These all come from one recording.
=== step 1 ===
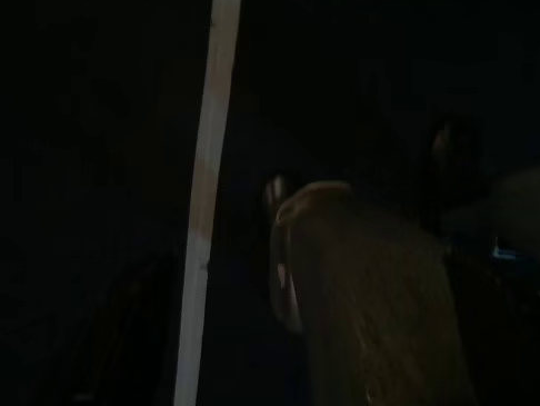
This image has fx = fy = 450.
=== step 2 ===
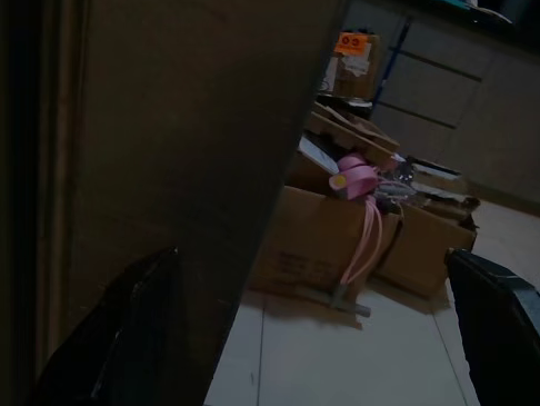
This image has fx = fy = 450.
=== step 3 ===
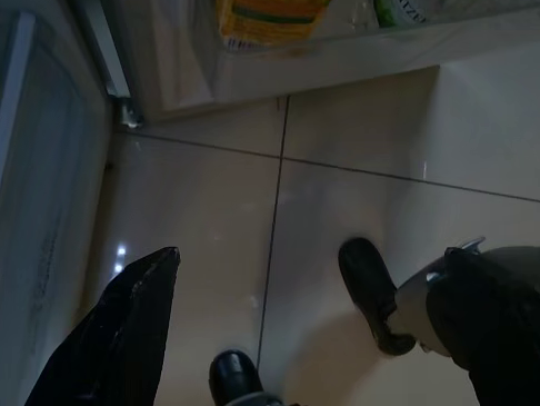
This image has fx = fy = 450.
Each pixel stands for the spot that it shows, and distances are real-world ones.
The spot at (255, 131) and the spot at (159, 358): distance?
approx 61.0 centimetres
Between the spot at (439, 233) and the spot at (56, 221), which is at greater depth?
The spot at (439, 233) is the more distant one.
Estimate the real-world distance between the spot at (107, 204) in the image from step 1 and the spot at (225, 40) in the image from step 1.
They're about 28.0 centimetres apart.
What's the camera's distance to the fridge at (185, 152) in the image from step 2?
Approximately 11.3 centimetres.
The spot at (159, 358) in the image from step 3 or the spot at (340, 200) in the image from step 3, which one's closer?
The spot at (159, 358) in the image from step 3.
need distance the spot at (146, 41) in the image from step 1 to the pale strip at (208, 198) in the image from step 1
Around 22.7 centimetres, point to point.
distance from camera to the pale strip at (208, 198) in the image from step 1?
Roughly 64.8 centimetres.
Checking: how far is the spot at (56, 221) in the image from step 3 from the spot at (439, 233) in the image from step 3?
Best guess: 56.8 centimetres.
